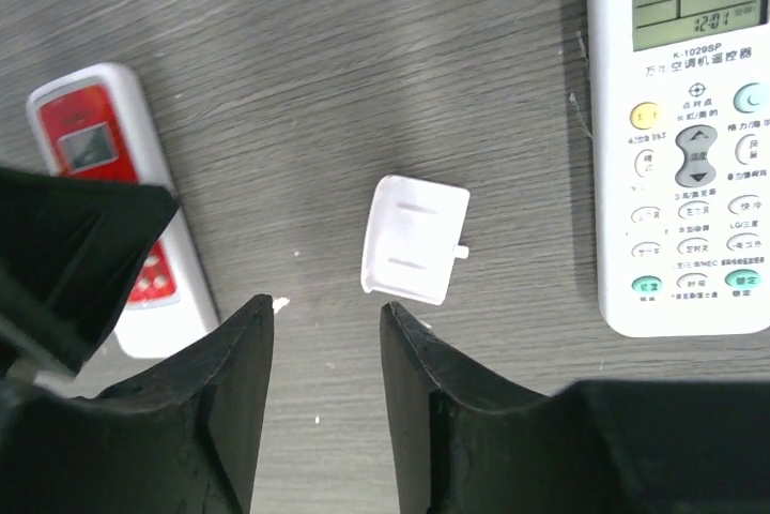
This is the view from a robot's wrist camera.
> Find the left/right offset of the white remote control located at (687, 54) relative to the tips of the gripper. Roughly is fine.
10 cm right
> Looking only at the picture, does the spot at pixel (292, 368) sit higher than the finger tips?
no
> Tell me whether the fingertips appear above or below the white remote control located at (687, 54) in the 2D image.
below
